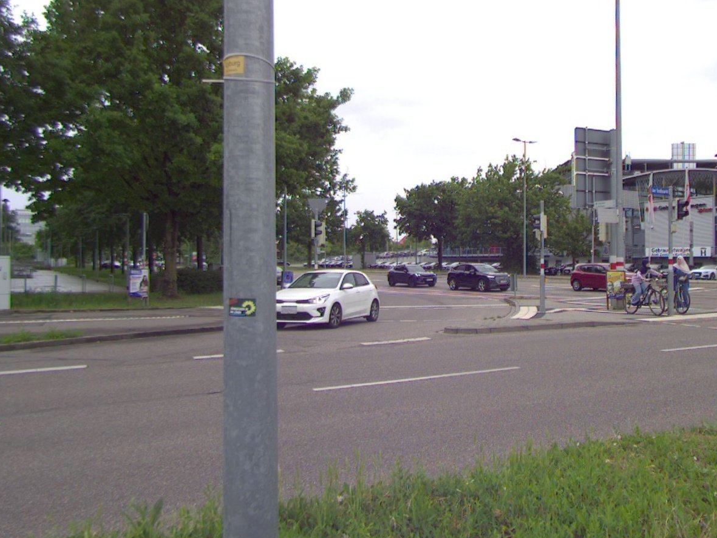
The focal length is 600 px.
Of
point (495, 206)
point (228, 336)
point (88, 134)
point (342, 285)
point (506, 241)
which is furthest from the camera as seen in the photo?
point (506, 241)

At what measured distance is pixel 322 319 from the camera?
16.4 metres

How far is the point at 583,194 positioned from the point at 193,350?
51.5 ft

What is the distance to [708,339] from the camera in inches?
400

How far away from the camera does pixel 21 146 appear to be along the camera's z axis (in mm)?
22499

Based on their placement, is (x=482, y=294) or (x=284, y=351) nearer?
(x=284, y=351)

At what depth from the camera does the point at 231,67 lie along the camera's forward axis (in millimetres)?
2079

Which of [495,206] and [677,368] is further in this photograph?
[495,206]

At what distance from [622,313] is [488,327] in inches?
205

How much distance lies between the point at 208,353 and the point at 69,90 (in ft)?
51.3

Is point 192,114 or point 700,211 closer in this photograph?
point 192,114

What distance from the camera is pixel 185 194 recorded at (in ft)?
81.0

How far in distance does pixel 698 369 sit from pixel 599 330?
428 centimetres

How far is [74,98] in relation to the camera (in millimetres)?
21200

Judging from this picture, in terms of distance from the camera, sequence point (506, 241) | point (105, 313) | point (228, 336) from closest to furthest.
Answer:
point (228, 336) → point (105, 313) → point (506, 241)

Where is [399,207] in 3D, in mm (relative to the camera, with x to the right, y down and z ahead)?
(5394, -7526, 75735)

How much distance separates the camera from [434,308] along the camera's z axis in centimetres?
1940

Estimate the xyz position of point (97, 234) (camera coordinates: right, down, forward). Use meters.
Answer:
(-27.25, -3.57, 65.97)

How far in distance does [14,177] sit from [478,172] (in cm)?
5362

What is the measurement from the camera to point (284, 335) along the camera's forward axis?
1216 centimetres

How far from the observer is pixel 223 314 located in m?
17.4

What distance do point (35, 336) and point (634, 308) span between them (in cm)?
1493

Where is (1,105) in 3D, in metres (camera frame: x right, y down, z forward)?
(-11.79, -5.23, 21.07)
